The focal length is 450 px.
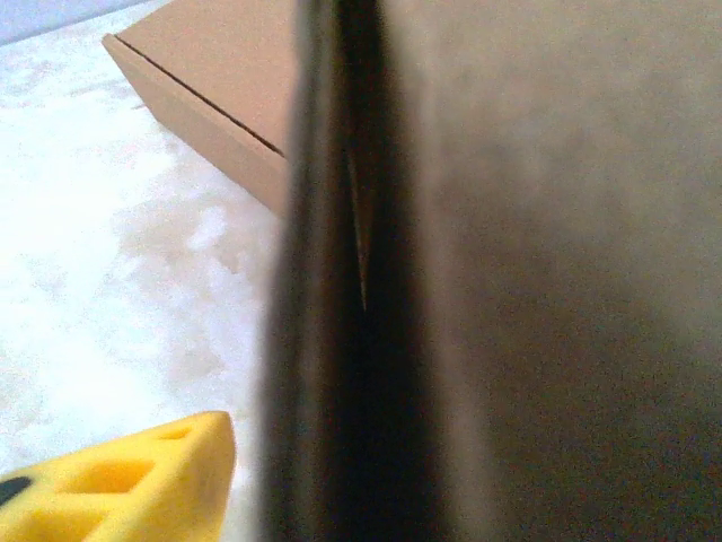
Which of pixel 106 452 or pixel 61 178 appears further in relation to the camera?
pixel 61 178

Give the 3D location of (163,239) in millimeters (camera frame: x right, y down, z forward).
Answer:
(-90, -16, 208)

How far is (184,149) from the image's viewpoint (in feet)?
0.782

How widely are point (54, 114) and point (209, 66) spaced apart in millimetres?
133

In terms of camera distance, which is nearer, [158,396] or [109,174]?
[158,396]

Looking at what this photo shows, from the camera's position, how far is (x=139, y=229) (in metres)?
0.212

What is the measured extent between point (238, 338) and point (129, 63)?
0.134 m

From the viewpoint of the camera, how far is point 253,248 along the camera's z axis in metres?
0.203

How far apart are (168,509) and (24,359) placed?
0.158m

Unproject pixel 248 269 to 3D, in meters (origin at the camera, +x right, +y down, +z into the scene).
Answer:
(-0.047, -0.002, 0.197)

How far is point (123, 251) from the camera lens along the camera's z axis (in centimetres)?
20.6

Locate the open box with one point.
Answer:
(542, 283)

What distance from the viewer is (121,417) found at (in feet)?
0.547

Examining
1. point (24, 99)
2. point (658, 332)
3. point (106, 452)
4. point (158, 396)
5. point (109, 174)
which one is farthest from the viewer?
point (24, 99)

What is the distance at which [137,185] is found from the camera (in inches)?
8.92

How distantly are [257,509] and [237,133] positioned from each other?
0.443 feet

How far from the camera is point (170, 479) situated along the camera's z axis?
6.6 centimetres

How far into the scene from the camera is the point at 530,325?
4.23 inches
